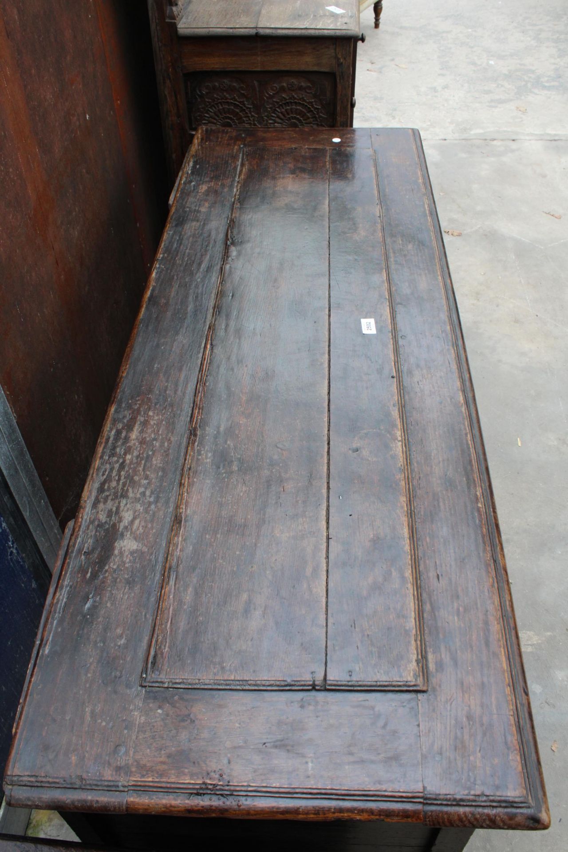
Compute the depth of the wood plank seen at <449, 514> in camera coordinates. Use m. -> 1.50 m
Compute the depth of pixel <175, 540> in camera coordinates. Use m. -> 1.48 m
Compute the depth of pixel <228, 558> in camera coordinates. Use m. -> 1.45 m
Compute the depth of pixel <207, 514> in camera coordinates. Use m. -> 1.50 m
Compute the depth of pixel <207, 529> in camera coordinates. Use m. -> 1.49 m
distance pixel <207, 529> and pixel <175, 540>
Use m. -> 0.05 m
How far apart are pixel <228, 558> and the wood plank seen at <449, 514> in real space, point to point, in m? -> 0.34 m
